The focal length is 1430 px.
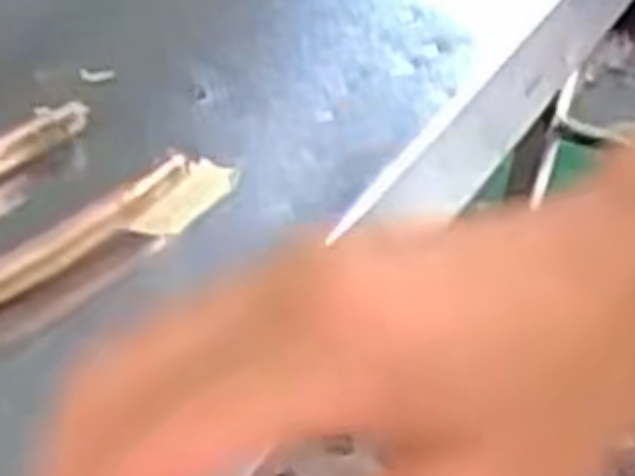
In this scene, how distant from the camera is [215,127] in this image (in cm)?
49.1

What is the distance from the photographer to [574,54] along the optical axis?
0.60m

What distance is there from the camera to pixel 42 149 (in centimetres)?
46.9

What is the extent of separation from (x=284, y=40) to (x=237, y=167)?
0.258ft

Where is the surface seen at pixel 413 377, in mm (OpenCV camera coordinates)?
(20, 29, 295)

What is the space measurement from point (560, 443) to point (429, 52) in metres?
0.25

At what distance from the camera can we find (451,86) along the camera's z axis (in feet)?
1.67

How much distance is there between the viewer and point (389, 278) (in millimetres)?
304

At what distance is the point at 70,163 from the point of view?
48.3 cm

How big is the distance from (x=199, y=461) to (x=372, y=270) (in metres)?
0.06

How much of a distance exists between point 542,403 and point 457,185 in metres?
0.22

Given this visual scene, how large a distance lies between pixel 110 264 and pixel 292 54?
127 millimetres

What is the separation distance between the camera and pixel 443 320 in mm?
299

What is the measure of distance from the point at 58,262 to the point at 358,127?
0.12 metres

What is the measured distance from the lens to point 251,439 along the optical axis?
11.34 inches

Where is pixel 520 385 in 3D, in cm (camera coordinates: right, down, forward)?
(4.3, 3.1, 30.4)

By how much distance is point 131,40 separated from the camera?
1.721ft

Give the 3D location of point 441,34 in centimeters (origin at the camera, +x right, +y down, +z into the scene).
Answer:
(4.7, -7.7, 53.8)
